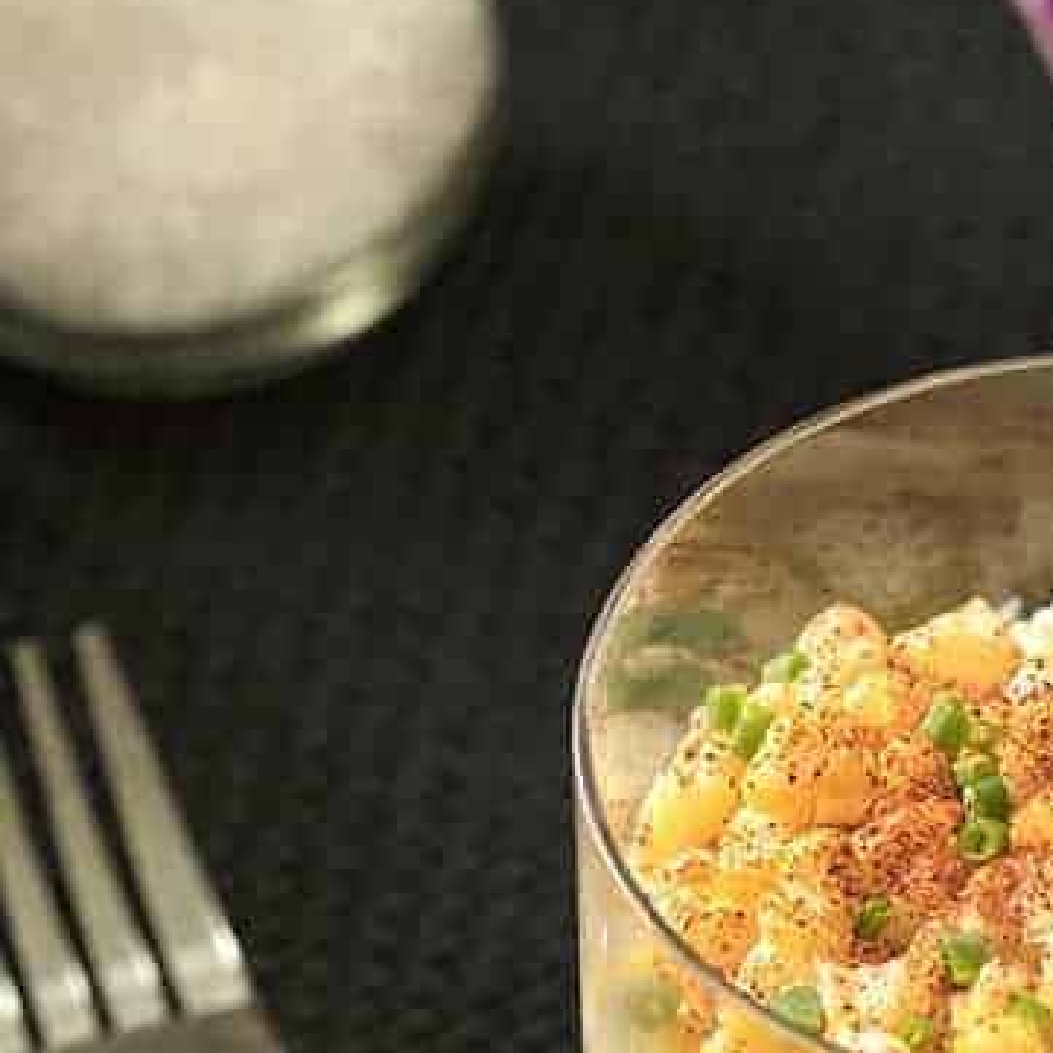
1. What depth would a depth sensor at the camera report for the fork tine located at x=161, y=841, in m? Roughly is fine. Just the number.
0.59
